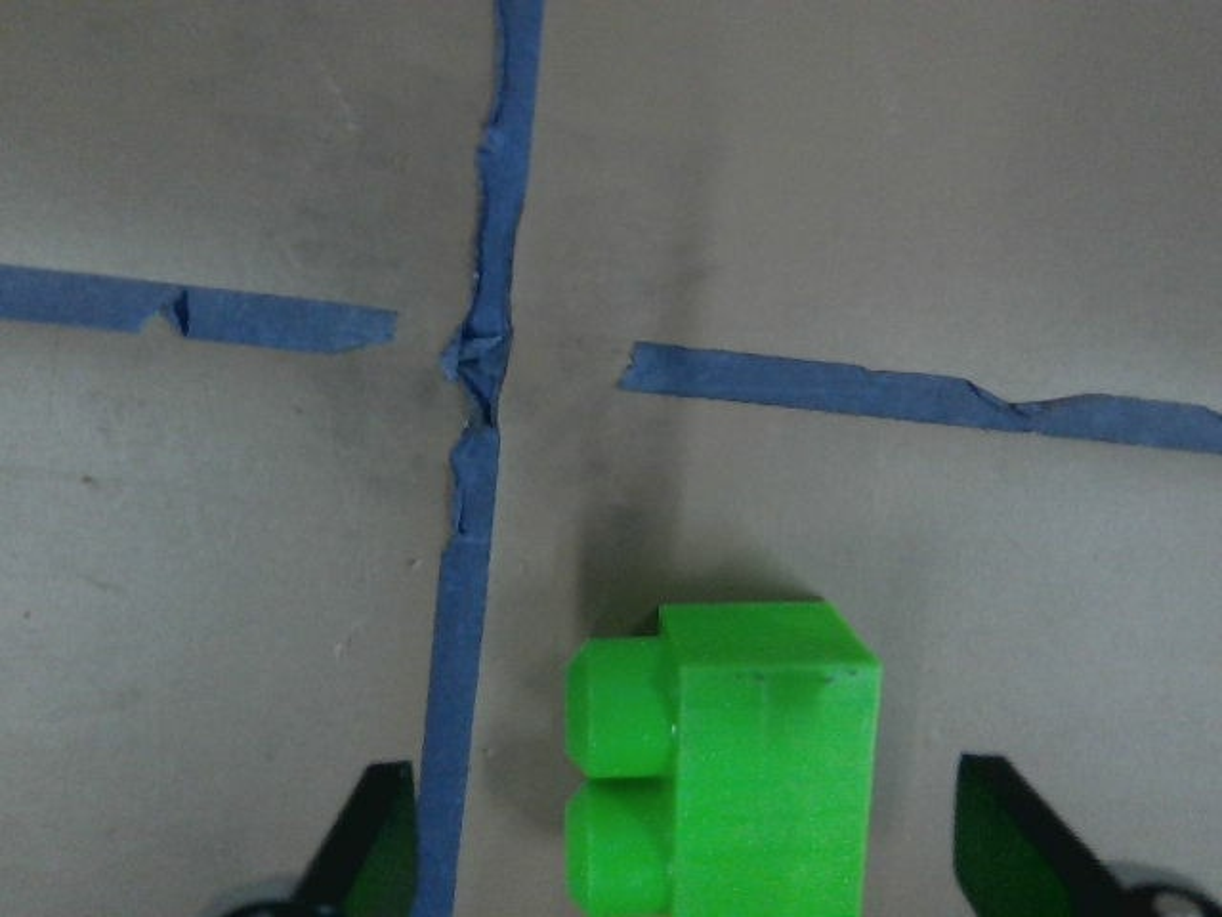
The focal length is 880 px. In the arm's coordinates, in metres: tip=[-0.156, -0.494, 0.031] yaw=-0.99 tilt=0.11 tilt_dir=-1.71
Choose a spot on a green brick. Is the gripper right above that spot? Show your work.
Green brick: at (764, 765)
Going straight down, the gripper lands at: (680, 779)
Error right in the picture ~ 0.016 m
Error up in the picture ~ 0.002 m
Picture right, in the arm's axes = (cos(yaw), sin(yaw)) = (cos(-0.99), sin(-0.99)) = (0.549, -0.836)
Picture up, in the arm's axes = (-sin(yaw), cos(yaw)) = (0.836, 0.549)
Move = error right * picture right + error up * picture up = 0.016 * (0.549, -0.836) + 0.002 * (0.836, 0.549) = (0.010, -0.012) m
New position = tip + move = (-0.156, -0.494) + (0.010, -0.012) = (-0.146, -0.506) m
Length of the move = sqrt(0.010**2 + (-0.012)**2) = 0.016 m
Lined up (within 0.02 m)? 0.016 < 0.02, so yes
